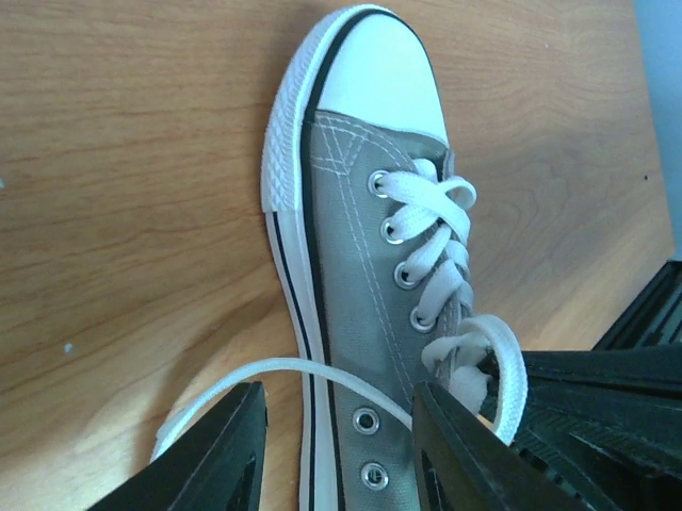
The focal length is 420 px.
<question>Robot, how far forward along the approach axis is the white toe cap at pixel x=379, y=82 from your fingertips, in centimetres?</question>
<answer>Around 8.9 centimetres forward.</answer>
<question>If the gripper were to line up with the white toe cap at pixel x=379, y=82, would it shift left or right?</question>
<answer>It's right for the white toe cap at pixel x=379, y=82.</answer>
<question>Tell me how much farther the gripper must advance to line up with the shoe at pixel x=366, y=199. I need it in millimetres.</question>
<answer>That'd be 63 millimetres.</answer>
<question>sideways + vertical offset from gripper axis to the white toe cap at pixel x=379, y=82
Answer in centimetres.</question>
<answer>Aligning the claw with the white toe cap at pixel x=379, y=82 in the gripper's own frame takes 1.4 centimetres right and 6.6 centimetres up.</answer>
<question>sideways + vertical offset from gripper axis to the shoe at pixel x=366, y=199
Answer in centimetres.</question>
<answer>The sideways and vertical offset from the gripper's axis to the shoe at pixel x=366, y=199 is 0.9 centimetres right and 3.0 centimetres up.</answer>
